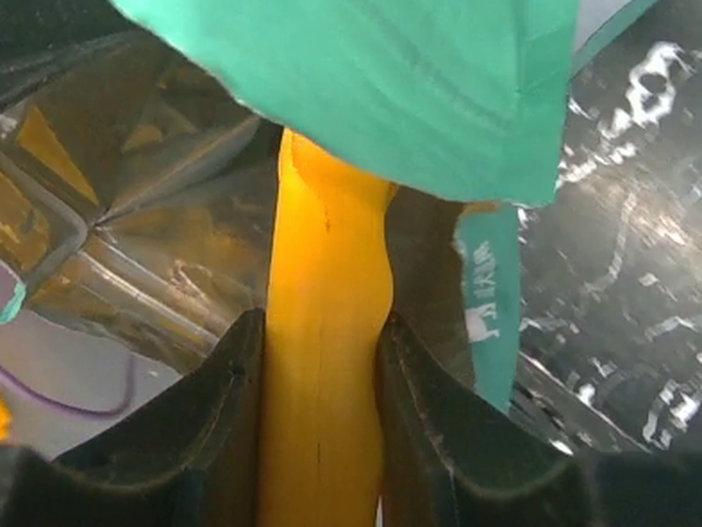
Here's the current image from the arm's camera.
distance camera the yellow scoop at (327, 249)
The yellow scoop at (327, 249) sits about 128mm away.
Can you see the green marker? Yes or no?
no
